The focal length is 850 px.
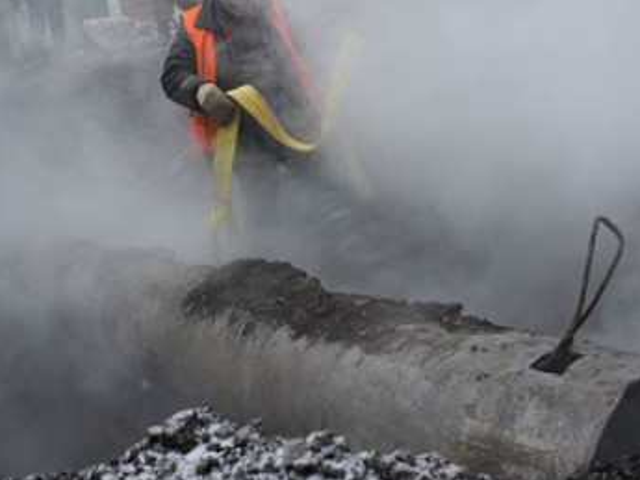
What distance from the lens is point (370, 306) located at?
308 cm

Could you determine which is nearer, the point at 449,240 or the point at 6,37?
the point at 449,240

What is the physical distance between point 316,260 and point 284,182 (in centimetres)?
75

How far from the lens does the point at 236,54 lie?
184 inches

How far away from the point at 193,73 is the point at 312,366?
2.30 meters

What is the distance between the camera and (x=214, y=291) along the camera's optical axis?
11.9 feet

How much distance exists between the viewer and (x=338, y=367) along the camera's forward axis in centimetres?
283

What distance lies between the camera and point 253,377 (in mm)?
3165

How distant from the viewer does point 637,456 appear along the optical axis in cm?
200

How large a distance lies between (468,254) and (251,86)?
1.60 meters

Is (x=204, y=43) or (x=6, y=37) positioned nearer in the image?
(x=204, y=43)

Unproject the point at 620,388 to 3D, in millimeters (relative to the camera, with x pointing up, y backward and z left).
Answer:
(-374, -2174, -760)

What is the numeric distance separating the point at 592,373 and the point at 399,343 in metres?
0.66

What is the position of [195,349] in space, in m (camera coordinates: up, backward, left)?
(-0.44, -3.50, 0.51)

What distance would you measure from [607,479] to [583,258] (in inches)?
108

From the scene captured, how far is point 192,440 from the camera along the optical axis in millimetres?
2194

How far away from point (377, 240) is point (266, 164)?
0.86 m

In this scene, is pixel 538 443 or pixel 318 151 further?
pixel 318 151

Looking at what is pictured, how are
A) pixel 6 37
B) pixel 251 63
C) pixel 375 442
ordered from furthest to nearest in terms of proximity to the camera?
pixel 6 37
pixel 251 63
pixel 375 442

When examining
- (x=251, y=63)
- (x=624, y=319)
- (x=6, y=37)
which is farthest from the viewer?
(x=6, y=37)

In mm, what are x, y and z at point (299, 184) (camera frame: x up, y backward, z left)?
(352, -5336, 128)

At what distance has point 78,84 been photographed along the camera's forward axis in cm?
765

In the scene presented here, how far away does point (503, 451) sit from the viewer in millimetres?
2279
